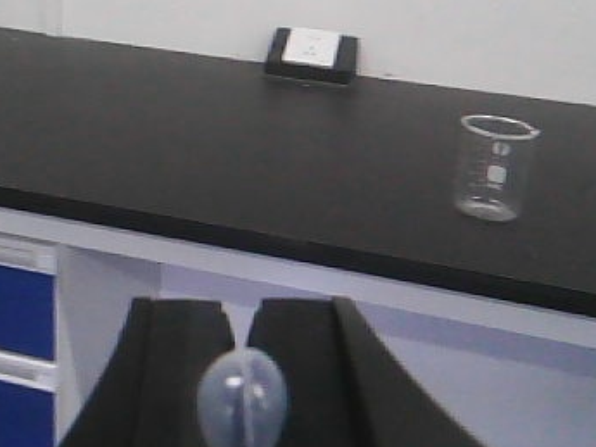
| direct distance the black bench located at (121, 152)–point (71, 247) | 134mm |
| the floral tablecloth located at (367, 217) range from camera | not in this picture |
